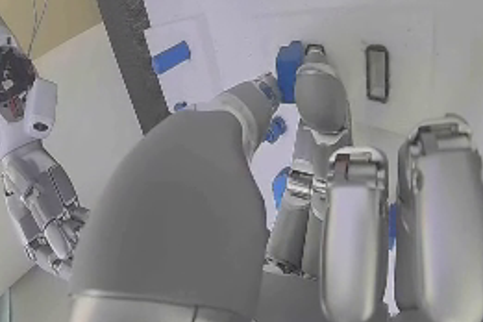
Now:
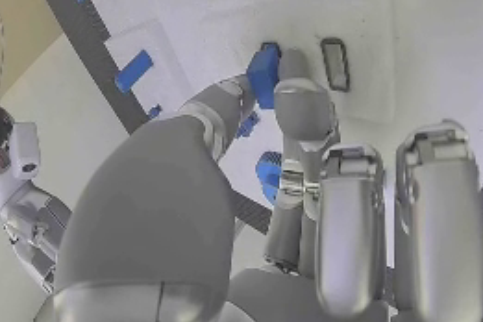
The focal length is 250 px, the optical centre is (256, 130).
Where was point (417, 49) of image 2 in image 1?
[454, 66]
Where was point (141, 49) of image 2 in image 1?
[182, 39]
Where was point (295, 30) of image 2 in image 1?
[342, 35]
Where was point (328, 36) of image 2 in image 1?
[374, 43]
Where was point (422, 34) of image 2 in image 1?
[460, 52]
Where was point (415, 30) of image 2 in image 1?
[453, 47]
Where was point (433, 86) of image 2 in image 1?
[466, 105]
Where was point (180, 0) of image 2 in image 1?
out of view
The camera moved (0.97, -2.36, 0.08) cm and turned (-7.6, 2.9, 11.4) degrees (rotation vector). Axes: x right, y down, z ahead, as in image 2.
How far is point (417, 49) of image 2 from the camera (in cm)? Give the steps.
In image 1: (454, 66)
Lens distortion: too large to triangulate
Depth ≈ 8.5 cm
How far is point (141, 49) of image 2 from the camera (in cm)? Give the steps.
In image 1: (182, 39)
Lens distortion: too large to triangulate
Depth ≈ 22.6 cm
